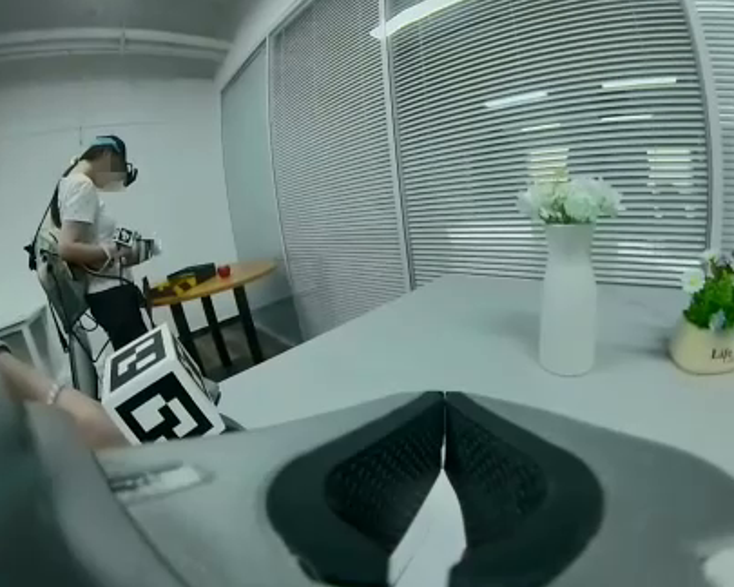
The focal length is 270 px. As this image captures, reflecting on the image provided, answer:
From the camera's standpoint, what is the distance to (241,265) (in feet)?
6.977

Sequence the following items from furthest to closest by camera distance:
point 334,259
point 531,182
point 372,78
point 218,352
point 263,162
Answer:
point 218,352 > point 263,162 > point 334,259 > point 372,78 > point 531,182

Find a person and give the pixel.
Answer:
(91, 243)

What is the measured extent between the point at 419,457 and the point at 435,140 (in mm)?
1061

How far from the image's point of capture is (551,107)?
578 mm

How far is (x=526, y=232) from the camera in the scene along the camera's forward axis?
77.9cm

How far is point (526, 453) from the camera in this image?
2.33 inches

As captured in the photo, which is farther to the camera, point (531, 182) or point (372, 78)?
point (372, 78)

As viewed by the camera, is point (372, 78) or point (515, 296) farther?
point (372, 78)

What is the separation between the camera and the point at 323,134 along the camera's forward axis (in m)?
1.368

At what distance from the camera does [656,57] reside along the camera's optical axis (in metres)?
0.291

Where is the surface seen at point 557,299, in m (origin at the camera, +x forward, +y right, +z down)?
(0.333, 0.271, 0.017)

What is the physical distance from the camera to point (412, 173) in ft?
3.395

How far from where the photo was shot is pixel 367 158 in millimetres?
1190

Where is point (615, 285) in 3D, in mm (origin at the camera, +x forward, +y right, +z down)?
(604, 733, -1)

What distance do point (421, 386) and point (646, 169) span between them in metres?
0.818

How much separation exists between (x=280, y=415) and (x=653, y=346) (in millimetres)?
648

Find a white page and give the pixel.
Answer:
(428, 562)

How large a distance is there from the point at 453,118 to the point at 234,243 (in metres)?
2.639
